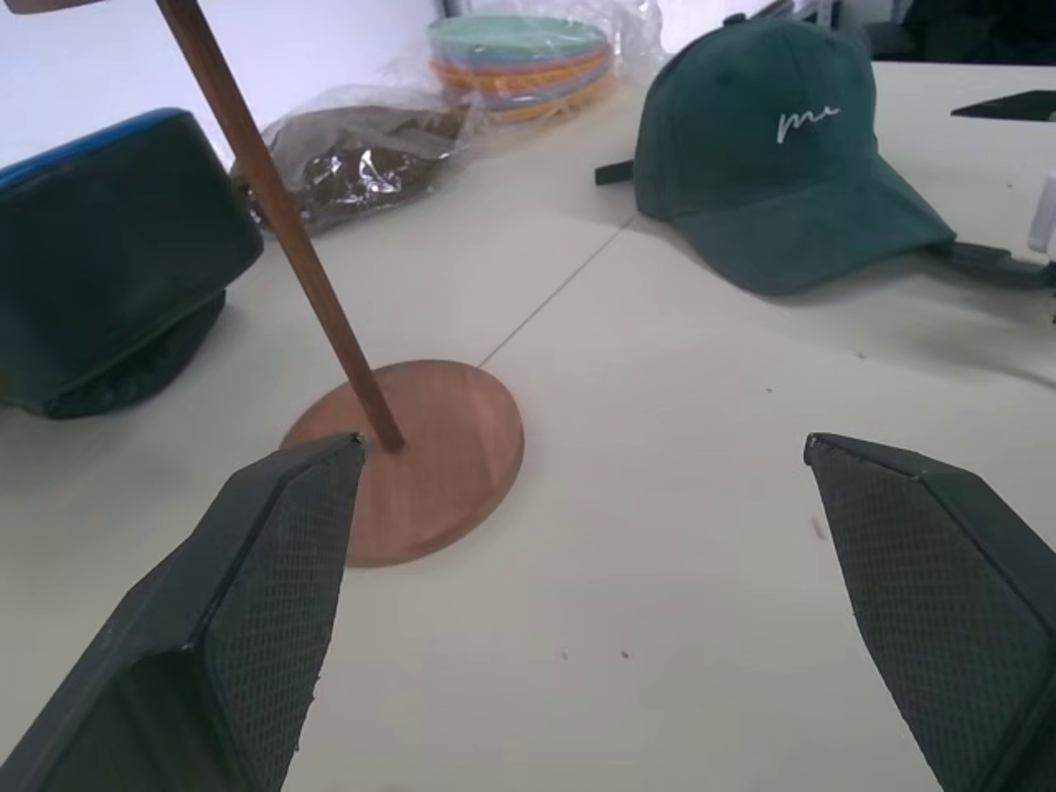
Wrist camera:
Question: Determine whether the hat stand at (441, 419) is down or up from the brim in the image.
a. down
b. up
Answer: a

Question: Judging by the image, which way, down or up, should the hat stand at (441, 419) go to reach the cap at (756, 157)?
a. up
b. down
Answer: a

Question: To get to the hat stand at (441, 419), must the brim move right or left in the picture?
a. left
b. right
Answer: a

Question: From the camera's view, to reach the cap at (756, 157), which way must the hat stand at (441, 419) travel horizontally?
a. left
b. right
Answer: b

